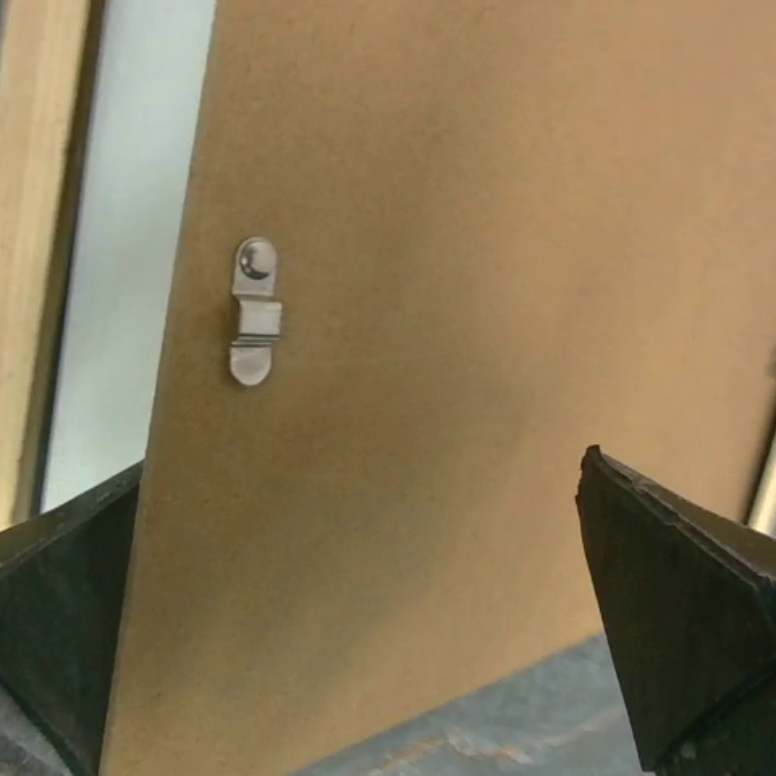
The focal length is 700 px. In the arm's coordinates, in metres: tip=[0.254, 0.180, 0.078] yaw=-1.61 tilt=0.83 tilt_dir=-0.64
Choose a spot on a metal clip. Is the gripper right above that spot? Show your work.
Metal clip: pixel (257, 257)
Going straight down, the gripper lands at: (355, 457)
Gap right in the image ≈ -0.026 m
Gap up in the image ≈ 0.045 m
Image right, in the arm's axes = (cos(yaw), sin(yaw)) = (cos(-1.61), sin(-1.61)) = (-0.039, -0.999)
Image up, in the arm's axes = (-sin(yaw), cos(yaw)) = (0.999, -0.039)
Move = gap right × image right + gap up × image up = -0.026 × (-0.039, -0.999) + 0.045 × (0.999, -0.039) = (0.046, 0.024) m
Goal = tip + move = (0.254, 0.180) + (0.046, 0.024) = (0.300, 0.204) m
Length of the move = √(0.046² + 0.024²) = 0.052 m
Lined up (within 0.02 m)? 0.052 ≥ 0.02, so no
